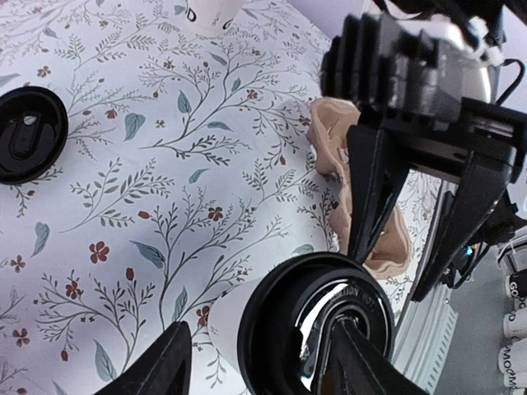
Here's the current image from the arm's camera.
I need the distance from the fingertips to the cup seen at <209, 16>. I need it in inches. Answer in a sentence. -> From the fingertips, the distance to the cup seen at <209, 16> comes to 13.8 inches.
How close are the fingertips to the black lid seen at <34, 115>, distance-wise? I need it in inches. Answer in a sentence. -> The black lid seen at <34, 115> is located 9.9 inches from the end effector's fingertips.
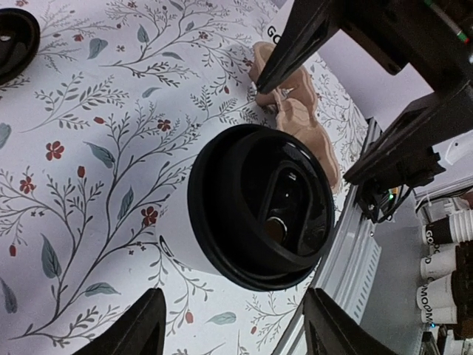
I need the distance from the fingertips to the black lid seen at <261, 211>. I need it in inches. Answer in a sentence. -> From the fingertips, the distance to the black lid seen at <261, 211> comes to 1.6 inches.
